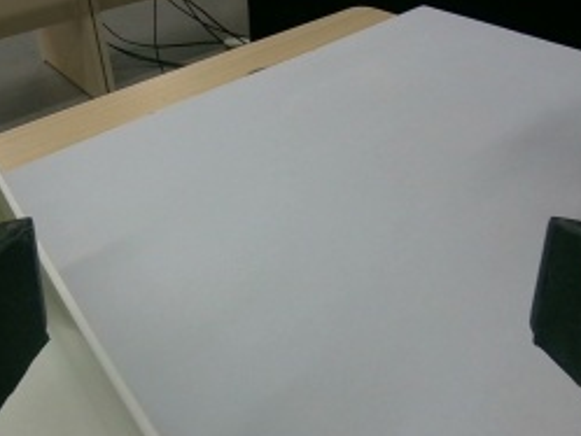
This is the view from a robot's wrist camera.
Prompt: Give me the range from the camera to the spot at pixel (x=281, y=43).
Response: 595mm

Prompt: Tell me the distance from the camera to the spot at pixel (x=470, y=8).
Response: 1184mm

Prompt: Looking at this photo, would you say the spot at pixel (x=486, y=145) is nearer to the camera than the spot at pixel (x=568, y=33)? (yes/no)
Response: yes

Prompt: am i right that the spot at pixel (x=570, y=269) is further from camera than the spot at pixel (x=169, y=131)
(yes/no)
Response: no

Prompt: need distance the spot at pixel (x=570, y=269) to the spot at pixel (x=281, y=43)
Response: 555mm

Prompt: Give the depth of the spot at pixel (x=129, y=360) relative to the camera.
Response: 246mm

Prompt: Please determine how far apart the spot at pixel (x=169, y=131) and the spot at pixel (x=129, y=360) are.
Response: 214mm

